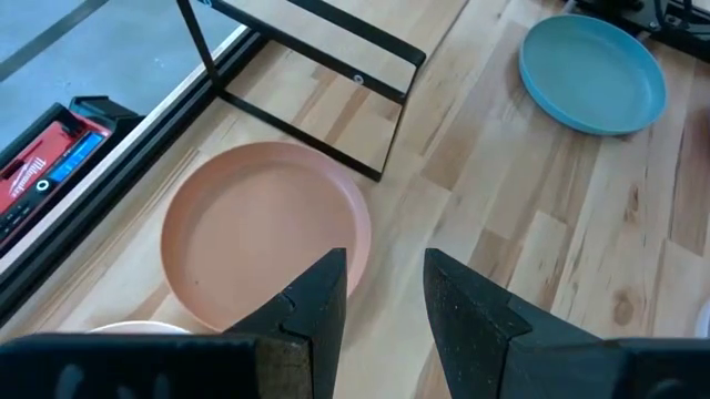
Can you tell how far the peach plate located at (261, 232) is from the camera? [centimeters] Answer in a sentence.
The peach plate located at (261, 232) sits about 34.2cm away.
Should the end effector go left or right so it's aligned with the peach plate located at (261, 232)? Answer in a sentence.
I'd say left.
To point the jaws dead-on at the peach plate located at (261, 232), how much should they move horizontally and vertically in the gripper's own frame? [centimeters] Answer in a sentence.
The sideways and vertical offset from the gripper's axis to the peach plate located at (261, 232) is 10.2cm left and 8.8cm down.
